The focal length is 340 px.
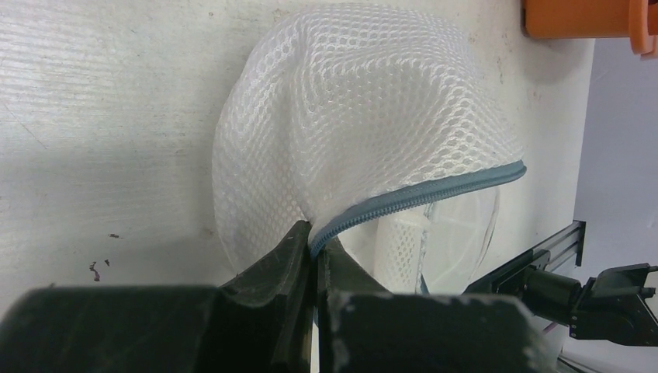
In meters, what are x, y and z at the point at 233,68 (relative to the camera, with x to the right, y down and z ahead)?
(-0.047, -0.061, 0.166)

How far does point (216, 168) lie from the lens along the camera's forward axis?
0.154 meters

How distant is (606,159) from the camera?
62.1cm

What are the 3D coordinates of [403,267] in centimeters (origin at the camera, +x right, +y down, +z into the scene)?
(4.6, 4.6, 20.3)

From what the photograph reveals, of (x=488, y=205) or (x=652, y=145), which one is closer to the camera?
(x=488, y=205)

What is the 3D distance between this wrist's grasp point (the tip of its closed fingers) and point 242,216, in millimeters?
34

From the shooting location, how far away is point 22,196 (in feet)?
0.398

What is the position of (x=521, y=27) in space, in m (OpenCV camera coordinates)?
(0.221, -0.185, 0.376)

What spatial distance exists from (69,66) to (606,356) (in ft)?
3.112

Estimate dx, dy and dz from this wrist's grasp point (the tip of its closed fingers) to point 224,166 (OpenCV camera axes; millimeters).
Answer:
(-41, -28, 1)

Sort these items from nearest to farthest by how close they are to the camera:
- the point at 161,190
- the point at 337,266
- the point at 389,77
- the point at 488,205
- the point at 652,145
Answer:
1. the point at 337,266
2. the point at 389,77
3. the point at 161,190
4. the point at 488,205
5. the point at 652,145

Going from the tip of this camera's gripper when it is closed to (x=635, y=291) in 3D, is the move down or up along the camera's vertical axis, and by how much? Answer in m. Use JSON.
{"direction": "down", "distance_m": 0.093}

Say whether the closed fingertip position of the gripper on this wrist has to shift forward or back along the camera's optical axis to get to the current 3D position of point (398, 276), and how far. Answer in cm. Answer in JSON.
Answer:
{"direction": "forward", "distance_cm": 5.4}

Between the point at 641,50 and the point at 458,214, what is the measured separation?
0.736 feet

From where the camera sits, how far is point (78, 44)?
0.414 ft

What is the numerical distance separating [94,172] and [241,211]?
0.061 m

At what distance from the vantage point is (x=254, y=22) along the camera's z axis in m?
0.171

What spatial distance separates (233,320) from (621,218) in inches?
31.66

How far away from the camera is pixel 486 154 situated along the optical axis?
0.102 meters

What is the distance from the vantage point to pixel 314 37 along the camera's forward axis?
0.134 metres

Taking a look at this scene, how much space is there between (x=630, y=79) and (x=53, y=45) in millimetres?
795

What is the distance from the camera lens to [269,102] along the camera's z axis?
0.141 metres

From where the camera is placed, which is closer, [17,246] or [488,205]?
[17,246]

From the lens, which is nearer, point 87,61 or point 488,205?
point 87,61

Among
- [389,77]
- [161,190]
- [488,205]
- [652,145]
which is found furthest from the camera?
[652,145]

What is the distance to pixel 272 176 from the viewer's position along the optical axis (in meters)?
0.144

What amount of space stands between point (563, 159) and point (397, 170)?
1.881 feet
